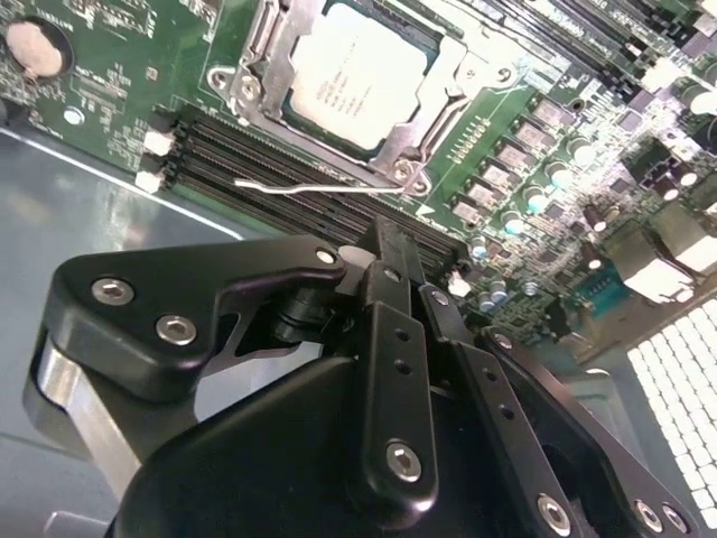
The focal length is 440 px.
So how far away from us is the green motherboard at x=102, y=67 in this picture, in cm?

It's roughly 17.8 cm from the lens.

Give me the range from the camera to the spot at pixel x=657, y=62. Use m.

Looks like 0.146 m.

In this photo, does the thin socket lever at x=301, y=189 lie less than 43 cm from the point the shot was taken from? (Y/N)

Y

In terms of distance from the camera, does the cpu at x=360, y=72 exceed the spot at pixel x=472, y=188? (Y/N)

N

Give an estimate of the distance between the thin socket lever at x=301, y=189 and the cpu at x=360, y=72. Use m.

approx 0.062 m

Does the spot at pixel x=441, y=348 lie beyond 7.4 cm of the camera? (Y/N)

Y

